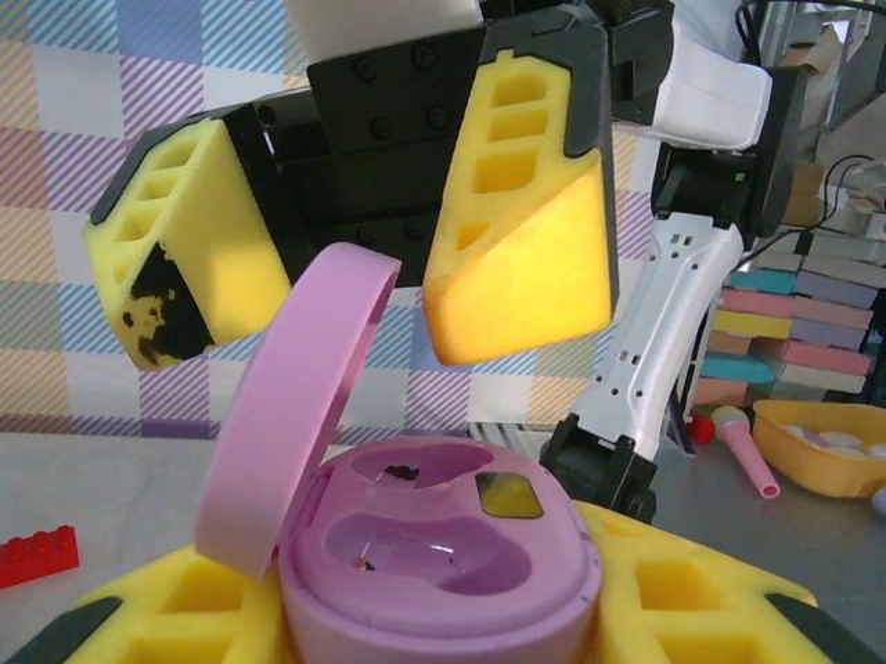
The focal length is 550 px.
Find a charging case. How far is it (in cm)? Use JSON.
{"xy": [436, 560], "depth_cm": 6.7}
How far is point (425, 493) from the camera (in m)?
0.075
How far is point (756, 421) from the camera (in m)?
0.766
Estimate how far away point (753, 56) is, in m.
0.670
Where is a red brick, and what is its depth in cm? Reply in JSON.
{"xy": [35, 554], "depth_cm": 42.6}
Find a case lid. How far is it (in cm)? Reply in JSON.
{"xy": [284, 415], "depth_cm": 6.1}
